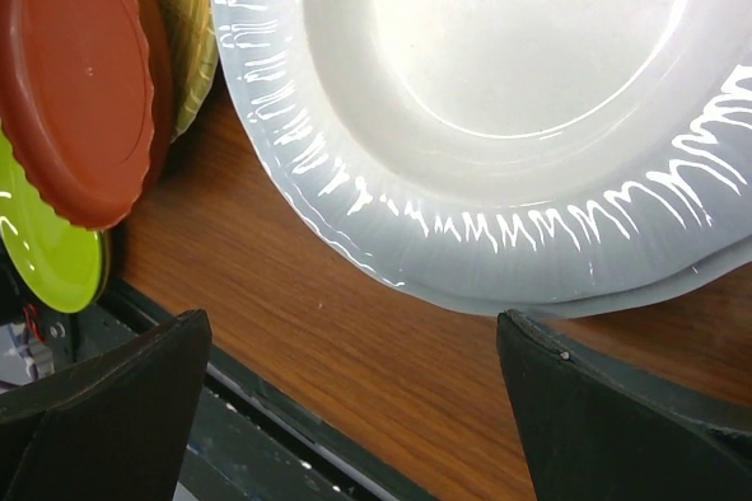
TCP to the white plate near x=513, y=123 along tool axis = 5cm
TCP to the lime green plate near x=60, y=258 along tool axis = 17cm
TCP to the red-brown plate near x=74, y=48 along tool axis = 19cm
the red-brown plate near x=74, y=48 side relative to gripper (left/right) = left
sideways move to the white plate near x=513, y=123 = 5cm to the right
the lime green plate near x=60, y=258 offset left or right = 23cm to the left
